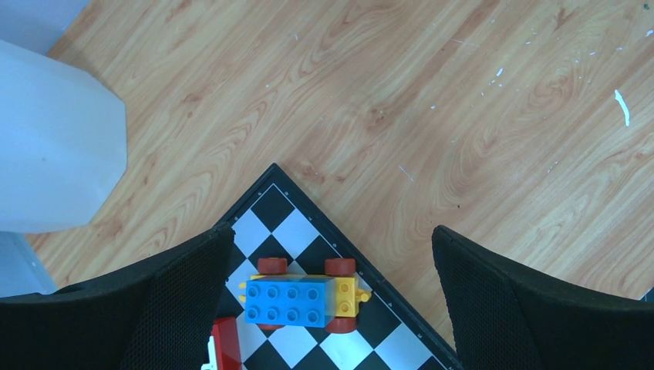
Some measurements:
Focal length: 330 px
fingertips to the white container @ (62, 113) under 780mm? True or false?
true
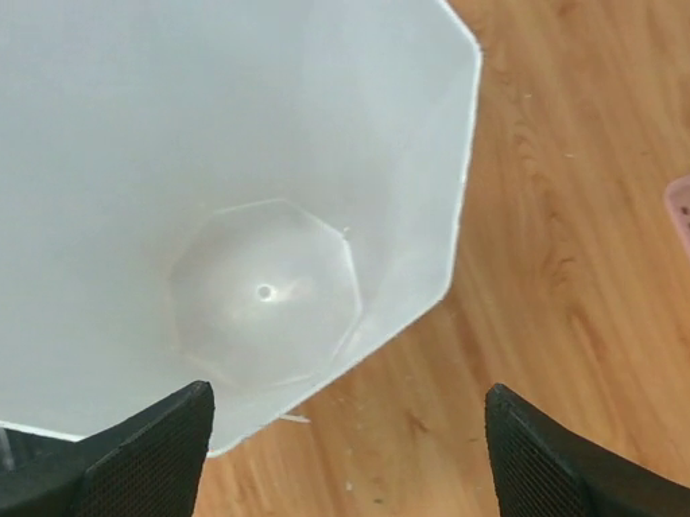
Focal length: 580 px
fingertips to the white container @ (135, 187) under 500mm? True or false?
true
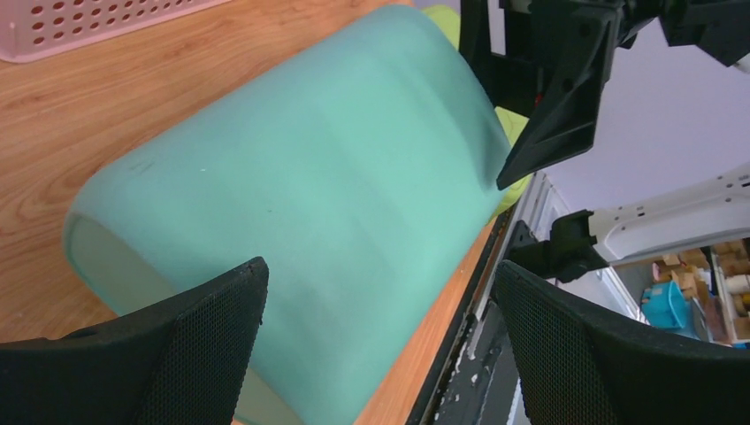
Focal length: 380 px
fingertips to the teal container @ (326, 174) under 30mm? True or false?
false
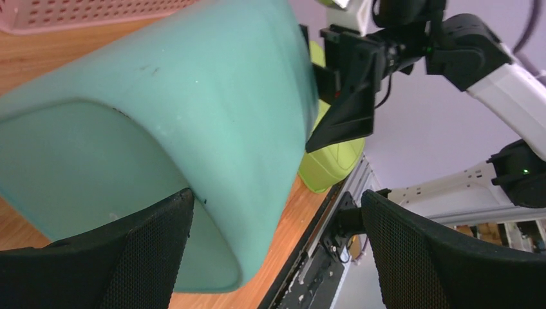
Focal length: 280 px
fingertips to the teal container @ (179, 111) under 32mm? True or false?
false
